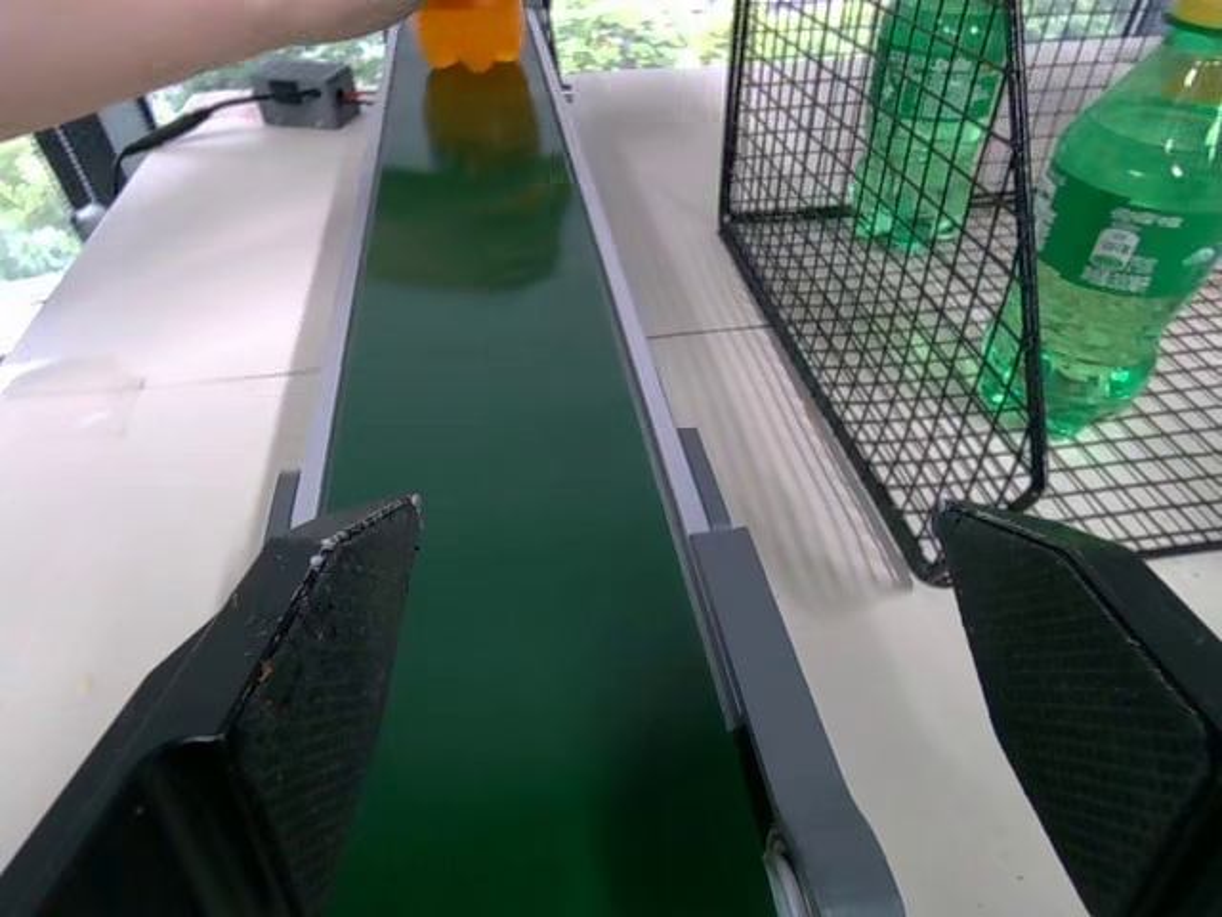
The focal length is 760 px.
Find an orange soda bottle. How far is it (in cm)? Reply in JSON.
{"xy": [478, 33], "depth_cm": 44.1}
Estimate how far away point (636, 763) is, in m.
0.13
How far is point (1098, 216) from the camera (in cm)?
23.7
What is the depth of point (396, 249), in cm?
27.6
